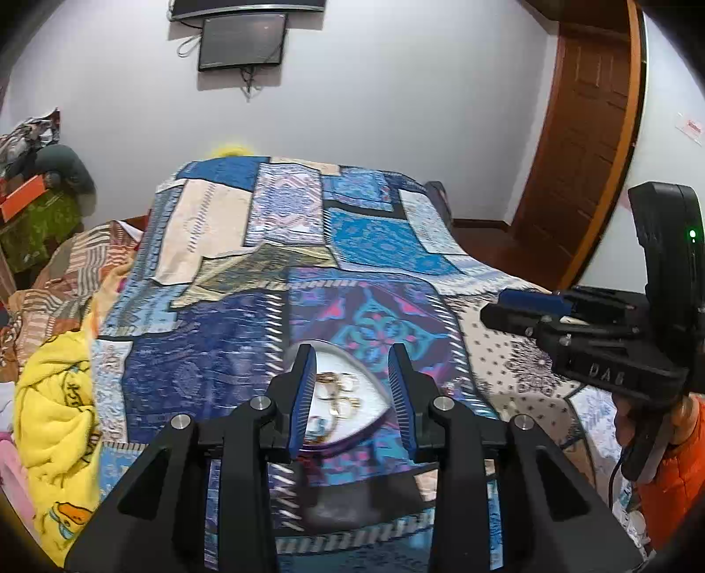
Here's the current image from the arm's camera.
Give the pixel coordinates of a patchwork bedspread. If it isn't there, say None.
(198, 353)
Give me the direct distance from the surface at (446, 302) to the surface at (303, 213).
That's roughly 39.1 cm.
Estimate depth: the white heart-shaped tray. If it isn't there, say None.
Somewhere near 20.9 cm.
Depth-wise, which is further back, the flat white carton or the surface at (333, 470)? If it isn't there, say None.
None
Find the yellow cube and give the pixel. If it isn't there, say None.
None
